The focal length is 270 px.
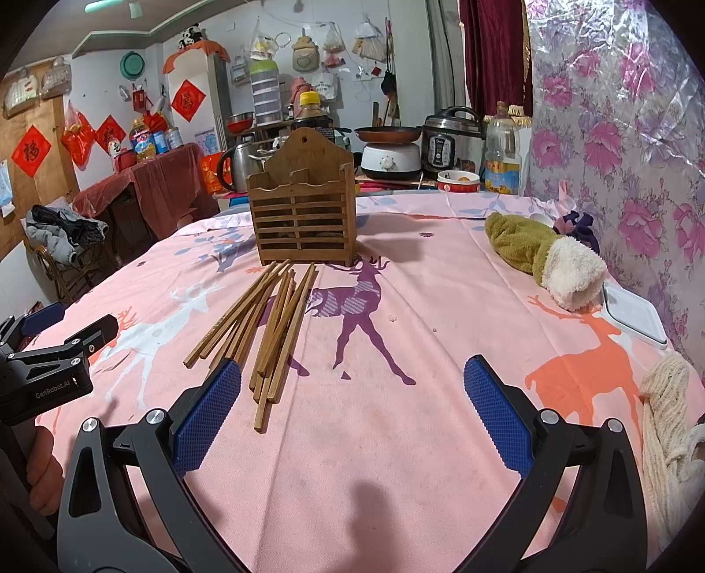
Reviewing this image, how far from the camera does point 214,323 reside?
0.274 meters

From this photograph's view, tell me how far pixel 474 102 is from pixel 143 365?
125.1 centimetres

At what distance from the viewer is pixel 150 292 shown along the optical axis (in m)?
0.345

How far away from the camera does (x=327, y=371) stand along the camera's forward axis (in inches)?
8.30

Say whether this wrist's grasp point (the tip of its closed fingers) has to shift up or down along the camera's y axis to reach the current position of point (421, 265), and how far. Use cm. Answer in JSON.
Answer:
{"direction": "up", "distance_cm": 5.8}

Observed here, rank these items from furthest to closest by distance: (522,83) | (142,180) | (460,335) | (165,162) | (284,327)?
(165,162)
(142,180)
(522,83)
(284,327)
(460,335)

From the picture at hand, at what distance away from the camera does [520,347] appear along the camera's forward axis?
0.204 metres

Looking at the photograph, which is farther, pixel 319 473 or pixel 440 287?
pixel 440 287

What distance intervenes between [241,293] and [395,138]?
76.5 cm

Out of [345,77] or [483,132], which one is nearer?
[483,132]

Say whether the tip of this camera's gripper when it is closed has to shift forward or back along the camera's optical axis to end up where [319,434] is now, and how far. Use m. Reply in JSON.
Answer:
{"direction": "forward", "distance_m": 0.031}

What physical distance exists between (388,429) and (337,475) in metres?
0.046

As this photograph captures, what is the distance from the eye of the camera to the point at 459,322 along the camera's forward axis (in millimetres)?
245

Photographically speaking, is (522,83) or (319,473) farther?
(522,83)

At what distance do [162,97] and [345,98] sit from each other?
2043 mm

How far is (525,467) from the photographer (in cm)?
5.1

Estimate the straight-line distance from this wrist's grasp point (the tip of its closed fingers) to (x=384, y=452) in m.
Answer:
0.074

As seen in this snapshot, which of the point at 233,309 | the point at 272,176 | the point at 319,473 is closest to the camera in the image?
the point at 319,473

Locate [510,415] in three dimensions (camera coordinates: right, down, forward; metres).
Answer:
(0.049, 0.042, 0.067)

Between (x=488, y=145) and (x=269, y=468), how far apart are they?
33.08 inches

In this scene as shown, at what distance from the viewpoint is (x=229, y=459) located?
13.9 centimetres

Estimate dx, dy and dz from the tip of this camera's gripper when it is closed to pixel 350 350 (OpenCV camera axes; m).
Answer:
(-0.003, 0.023, 0.100)

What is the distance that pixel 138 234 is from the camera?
6.379 ft

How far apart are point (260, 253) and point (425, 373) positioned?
0.301 m

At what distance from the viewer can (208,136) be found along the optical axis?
77.61 inches

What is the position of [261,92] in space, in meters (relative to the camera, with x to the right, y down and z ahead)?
(-0.752, -1.541, 1.724)

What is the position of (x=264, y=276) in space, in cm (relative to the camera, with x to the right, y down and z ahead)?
(-12.1, -0.7, 35.6)
